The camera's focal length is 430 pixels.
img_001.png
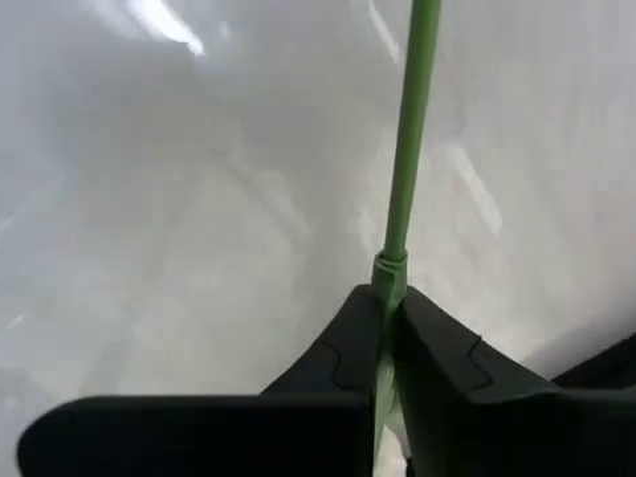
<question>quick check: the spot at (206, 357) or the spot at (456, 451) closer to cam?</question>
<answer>the spot at (456, 451)</answer>
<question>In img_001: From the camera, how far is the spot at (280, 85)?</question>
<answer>Maybe 119 millimeters.</answer>
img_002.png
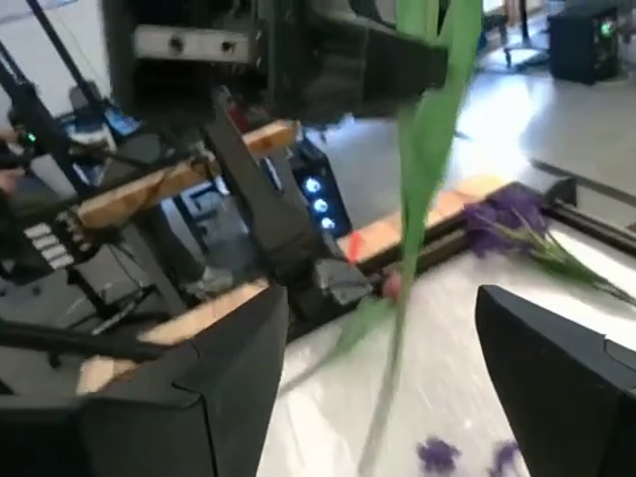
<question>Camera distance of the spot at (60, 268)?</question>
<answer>The camera is 1694 millimeters from the spot at (60, 268).</answer>
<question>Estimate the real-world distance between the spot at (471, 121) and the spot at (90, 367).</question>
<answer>It comes to 3199 millimeters.</answer>
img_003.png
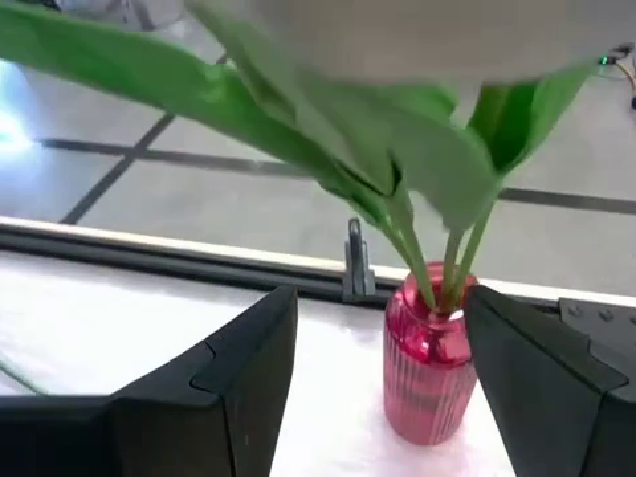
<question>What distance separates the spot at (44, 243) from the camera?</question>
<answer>The depth is 413 millimeters.</answer>
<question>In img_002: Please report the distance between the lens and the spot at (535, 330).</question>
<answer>About 78 millimeters.</answer>
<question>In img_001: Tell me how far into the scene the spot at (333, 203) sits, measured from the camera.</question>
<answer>Looks like 138 millimeters.</answer>
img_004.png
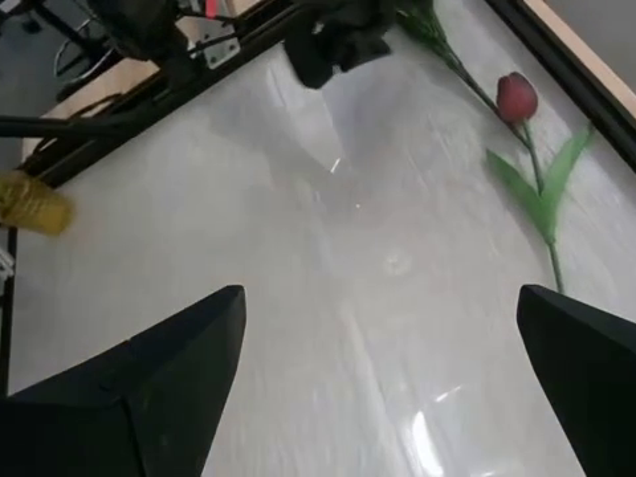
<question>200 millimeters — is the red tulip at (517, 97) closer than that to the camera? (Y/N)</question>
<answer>N</answer>
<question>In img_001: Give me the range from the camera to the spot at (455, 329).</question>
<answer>Somewhere near 78 millimeters.</answer>
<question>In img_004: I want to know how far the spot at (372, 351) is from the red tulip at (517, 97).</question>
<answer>Around 257 millimeters.</answer>
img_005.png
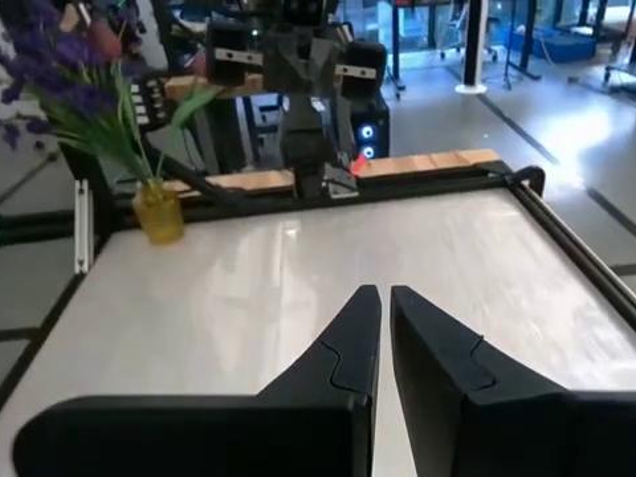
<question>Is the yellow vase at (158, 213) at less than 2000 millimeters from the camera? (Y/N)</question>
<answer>Y</answer>
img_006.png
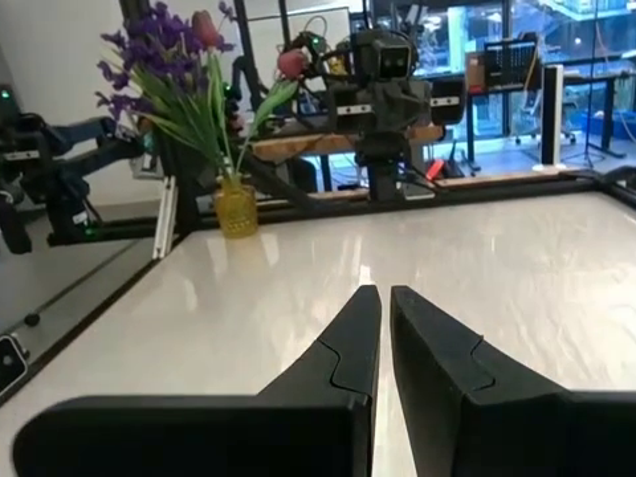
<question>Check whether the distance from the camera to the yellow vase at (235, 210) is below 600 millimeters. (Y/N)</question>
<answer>N</answer>
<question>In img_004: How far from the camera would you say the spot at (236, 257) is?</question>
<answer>Estimated at 480 millimeters.</answer>
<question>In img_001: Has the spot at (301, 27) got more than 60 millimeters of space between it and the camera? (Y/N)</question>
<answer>Y</answer>
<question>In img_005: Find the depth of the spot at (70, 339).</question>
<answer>I'd estimate 605 millimeters.</answer>
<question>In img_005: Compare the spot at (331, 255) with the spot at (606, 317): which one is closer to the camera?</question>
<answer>It's the spot at (606, 317).</answer>
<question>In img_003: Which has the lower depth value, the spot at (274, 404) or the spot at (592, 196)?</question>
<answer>The spot at (274, 404) is nearer the lens.</answer>
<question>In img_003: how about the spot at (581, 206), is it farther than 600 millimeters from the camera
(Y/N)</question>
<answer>Y</answer>
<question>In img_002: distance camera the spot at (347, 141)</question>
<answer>Roughly 3792 millimeters.</answer>
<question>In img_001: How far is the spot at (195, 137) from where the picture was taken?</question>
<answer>Estimated at 125 millimeters.</answer>
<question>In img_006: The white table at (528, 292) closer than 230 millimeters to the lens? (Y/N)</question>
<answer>N</answer>
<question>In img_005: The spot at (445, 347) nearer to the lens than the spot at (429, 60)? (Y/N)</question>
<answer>Y</answer>
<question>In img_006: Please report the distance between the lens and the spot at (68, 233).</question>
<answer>846 millimeters.</answer>
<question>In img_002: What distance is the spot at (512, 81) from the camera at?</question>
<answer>It's roughly 3638 millimeters from the lens.</answer>
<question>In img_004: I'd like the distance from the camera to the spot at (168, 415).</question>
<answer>The depth is 71 millimeters.</answer>
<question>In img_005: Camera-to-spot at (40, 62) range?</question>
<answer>It's roughly 563 millimeters from the lens.</answer>
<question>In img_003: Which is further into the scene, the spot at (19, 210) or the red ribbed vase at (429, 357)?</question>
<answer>The spot at (19, 210) is the more distant one.</answer>
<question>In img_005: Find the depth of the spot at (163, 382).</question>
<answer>That's 522 millimeters.</answer>
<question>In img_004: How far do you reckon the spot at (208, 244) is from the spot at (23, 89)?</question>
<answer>Somewhere around 2937 millimeters.</answer>
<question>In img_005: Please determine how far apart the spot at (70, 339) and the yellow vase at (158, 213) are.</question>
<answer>Somewhere around 222 millimeters.</answer>
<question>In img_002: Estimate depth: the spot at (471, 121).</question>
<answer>That's 3258 millimeters.</answer>
